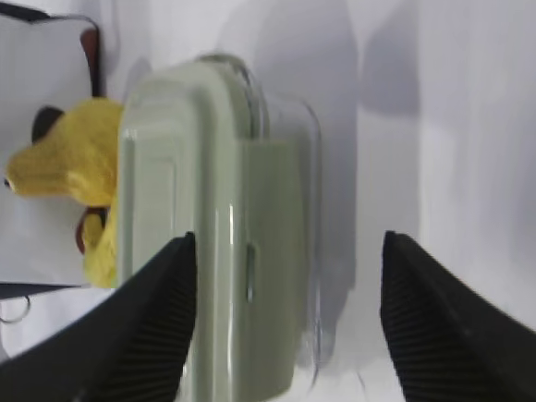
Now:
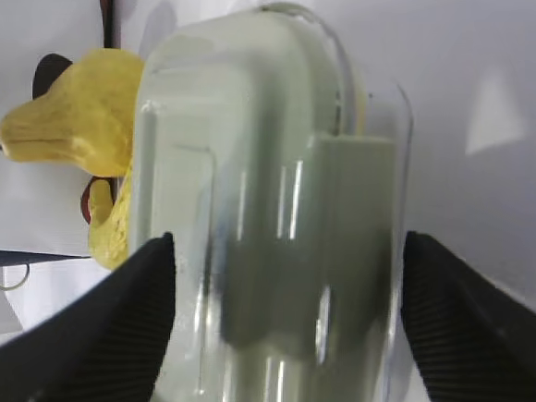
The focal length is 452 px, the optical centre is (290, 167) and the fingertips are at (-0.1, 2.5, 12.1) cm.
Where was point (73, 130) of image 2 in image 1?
[68, 166]
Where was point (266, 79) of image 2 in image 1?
[204, 106]
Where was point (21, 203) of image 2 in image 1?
[24, 237]
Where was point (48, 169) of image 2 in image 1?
[47, 203]
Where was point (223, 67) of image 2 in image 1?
[176, 100]
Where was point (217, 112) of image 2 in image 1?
[175, 132]
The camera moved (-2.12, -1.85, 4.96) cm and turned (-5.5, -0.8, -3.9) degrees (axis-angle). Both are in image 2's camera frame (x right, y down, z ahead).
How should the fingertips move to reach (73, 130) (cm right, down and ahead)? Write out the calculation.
In image 1: (68, 166)
Lens distortion: small
Without the rotation = (68, 166) rotated by (5.5, 0.8, 3.9) degrees = (76, 108)
Parallax in y = 108 − 130 = -22 px
Pixels from centre = 108 − 167 = -59 px
Depth = (focal length × move down − pixels from centre × move ahead) / parallax = (452 × (-1.85) − (-59) × 4.96) / (-22) = (-836.2 − (-292.64)) / (-22) = -543.56 / (-22) = 24.7 cm
Right of the camera ≈ -11.7 cm
Down from the camera ≈ -2.0 cm
Offset = (right, down, depth) − fingertips = (-11.7, -2.0, 24.7) − (-0.1, 2.5, 12.1) = (-11.6, -4.5, 12.6) cm
Would closing now pinch that exact spot? no
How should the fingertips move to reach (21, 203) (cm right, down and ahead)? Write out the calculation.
In image 1: (24, 237)
Lens distortion: small
Without the rotation = (24, 237) rotated by (5.5, 0.8, 3.9) degrees = (32, 175)
Parallax in y = 175 − 203 = -28 px
Pixels from centre = 175 − 167 = 8 px
Depth = (focal length × move down − pixels from centre × move ahead) / parallax = (452 × (-1.85) − 8 × 4.96) / (-28) = (-836.2 − 39.68) / (-28) = -875.88 / (-28) = 31.3 cm
Right of the camera ≈ -18.4 cm
Down from the camera ≈ 2.4 cm
Offset = (right, down, depth) − fingertips = (-18.4, 2.4, 31.3) − (-0.1, 2.5, 12.1) = (-18.3, -0.1, 19.2) cm
Would closing now pinch that exact spot? no
